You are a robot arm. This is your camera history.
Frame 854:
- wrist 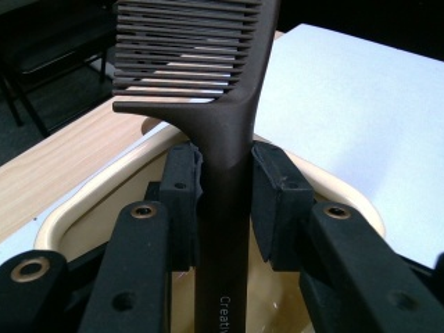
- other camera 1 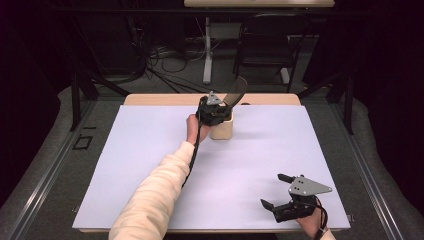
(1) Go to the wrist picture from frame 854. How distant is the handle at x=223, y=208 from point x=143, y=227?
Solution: Around 4.1 cm.
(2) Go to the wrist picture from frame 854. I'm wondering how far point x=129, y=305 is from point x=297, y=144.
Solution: 22.9 cm or so.
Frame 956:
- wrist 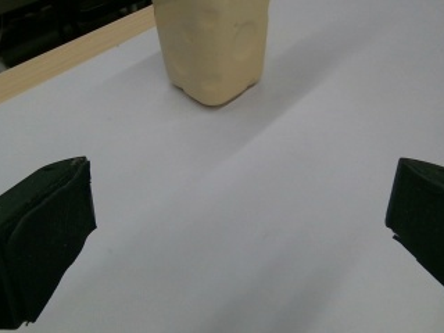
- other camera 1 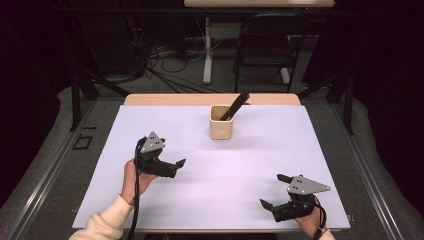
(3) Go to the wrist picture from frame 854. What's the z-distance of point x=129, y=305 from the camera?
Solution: I'd say 5.1 cm.
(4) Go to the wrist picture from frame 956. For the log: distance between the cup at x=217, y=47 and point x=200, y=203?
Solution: It's about 12.5 cm.
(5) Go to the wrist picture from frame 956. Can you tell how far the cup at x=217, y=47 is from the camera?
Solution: That's 24.2 cm.
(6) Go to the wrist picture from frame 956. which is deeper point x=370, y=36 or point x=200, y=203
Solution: Point x=370, y=36 sits farther back.
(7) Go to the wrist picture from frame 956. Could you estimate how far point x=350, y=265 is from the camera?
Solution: Somewhere near 20.0 cm.
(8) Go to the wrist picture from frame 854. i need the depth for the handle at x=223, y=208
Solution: Roughly 10.3 cm.
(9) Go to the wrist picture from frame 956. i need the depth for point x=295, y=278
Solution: That's 19.7 cm.
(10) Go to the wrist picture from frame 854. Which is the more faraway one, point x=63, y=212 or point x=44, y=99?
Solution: Point x=44, y=99 is the farther one.
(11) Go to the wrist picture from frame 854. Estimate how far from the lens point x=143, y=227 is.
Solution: 6.6 cm or so.
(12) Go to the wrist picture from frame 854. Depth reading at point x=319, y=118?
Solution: I'd say 28.3 cm.
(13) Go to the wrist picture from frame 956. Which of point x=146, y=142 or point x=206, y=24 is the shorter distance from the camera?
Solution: Point x=206, y=24 is closer to the camera.
